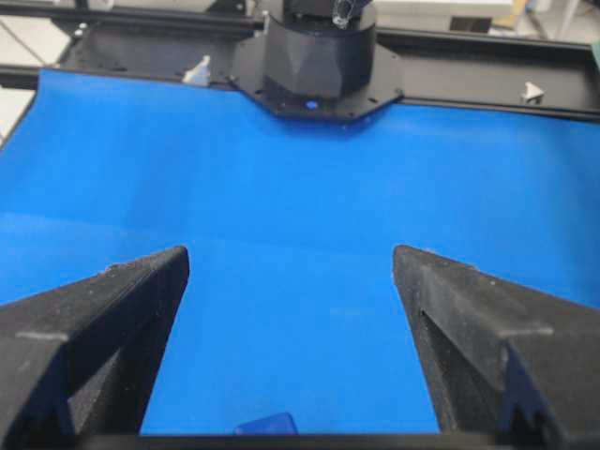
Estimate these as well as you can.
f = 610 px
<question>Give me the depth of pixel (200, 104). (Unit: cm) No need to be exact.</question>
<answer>67 cm.</answer>
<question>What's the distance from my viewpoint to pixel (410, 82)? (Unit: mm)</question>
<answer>729 mm.</answer>
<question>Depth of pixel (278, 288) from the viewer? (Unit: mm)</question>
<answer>506 mm.</answer>
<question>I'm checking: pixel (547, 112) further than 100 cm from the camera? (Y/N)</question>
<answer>N.</answer>
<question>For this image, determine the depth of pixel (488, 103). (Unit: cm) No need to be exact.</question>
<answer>70 cm.</answer>
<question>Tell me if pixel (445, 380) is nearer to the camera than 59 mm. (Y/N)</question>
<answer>N.</answer>
